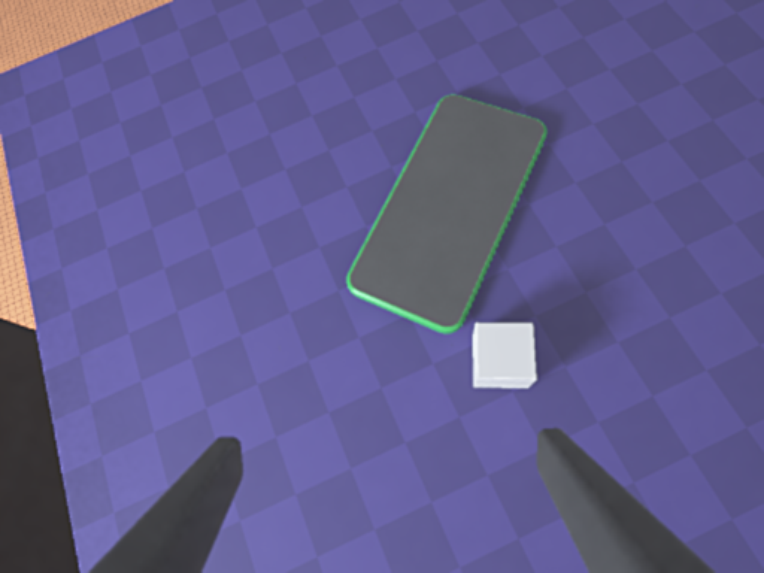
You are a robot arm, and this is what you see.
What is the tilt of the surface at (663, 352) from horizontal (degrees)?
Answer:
0 degrees
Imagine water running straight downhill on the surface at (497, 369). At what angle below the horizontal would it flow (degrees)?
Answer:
1 degree
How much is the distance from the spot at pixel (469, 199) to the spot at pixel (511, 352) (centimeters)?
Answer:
10.2 cm
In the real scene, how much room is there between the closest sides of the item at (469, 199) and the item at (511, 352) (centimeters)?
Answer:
0.8 cm
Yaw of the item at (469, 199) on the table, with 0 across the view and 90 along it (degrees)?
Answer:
64 degrees
